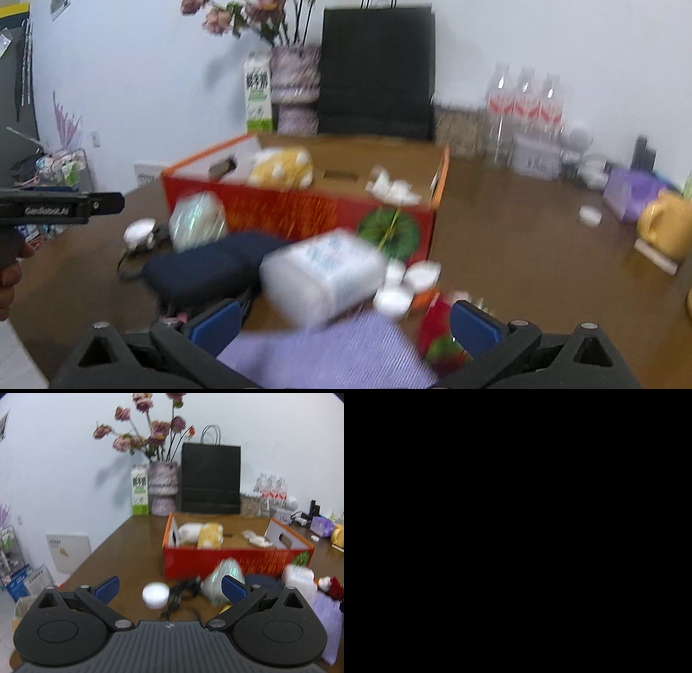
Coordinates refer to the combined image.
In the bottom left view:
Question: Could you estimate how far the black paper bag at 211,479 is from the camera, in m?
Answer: approx. 0.634 m

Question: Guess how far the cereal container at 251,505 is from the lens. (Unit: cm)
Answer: approx. 65.3 cm

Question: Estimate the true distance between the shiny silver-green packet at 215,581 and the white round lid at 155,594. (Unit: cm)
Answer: approx. 9.2 cm

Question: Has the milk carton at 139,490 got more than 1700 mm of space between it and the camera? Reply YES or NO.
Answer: NO

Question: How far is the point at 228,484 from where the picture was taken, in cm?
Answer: approx. 62.7 cm

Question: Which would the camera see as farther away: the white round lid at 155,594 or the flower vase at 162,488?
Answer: the flower vase

